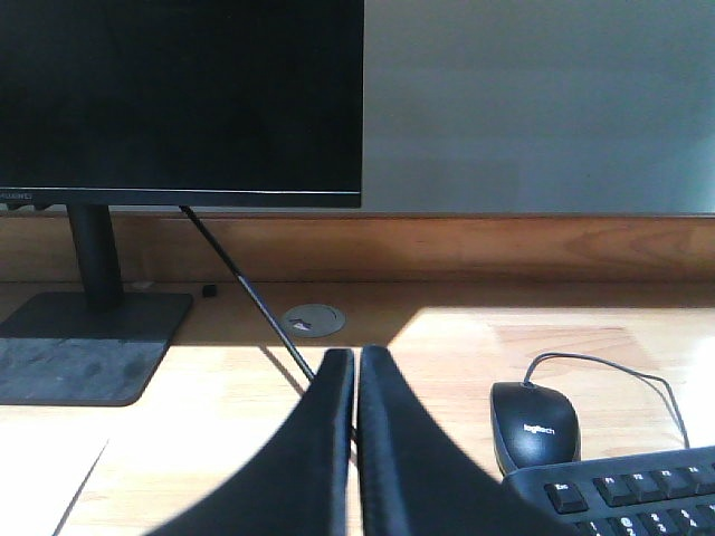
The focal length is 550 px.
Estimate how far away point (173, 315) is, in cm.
57.2
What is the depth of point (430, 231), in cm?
64.4
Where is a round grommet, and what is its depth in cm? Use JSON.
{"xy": [313, 322], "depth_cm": 58.0}
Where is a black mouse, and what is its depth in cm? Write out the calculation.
Position in the image: (535, 422)
Opposite edges: (493, 429), (576, 419)
Span in the image = √((576 - 493)² + (429 - 419)²) = 84 px
True span ≈ 6.1 cm
Distance = focal length × true span / span in the image = 550 × 6.1 / 84 = 39.9 cm
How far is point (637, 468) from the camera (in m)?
0.358
